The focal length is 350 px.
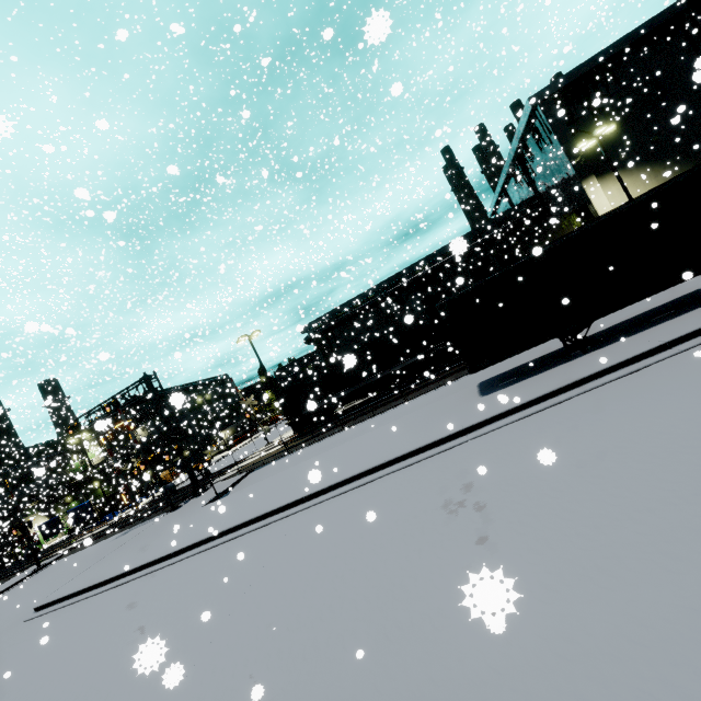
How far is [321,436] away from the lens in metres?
22.2

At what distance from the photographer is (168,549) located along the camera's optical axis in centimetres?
1320

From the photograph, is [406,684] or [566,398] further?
[566,398]

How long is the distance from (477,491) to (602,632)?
11.8ft

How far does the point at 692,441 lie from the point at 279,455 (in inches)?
827

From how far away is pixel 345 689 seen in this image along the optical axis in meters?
3.97

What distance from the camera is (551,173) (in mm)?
32406

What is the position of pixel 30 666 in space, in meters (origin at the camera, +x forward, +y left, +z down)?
(9.34, 8.53, 8.42)

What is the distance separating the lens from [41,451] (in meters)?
56.8

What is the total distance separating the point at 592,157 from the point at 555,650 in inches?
1358

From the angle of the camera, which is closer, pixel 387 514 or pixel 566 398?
pixel 387 514

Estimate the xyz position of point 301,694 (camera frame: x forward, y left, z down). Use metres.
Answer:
(4.20, 0.58, 4.13)

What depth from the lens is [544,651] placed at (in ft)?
10.9

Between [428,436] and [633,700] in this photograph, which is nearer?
[633,700]

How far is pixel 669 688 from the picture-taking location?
8.61ft

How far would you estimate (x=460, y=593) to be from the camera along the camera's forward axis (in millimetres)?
4547

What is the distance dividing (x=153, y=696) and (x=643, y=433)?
29.9ft

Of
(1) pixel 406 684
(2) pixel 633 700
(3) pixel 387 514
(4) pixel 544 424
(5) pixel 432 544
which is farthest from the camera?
(4) pixel 544 424

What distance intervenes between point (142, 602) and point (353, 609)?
807 centimetres

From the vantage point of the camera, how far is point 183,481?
42.6 m

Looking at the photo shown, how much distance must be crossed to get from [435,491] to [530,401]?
400 centimetres

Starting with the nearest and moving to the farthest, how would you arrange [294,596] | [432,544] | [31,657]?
1. [432,544]
2. [294,596]
3. [31,657]

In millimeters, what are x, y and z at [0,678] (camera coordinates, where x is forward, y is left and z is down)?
(9523, 9509, 8913)
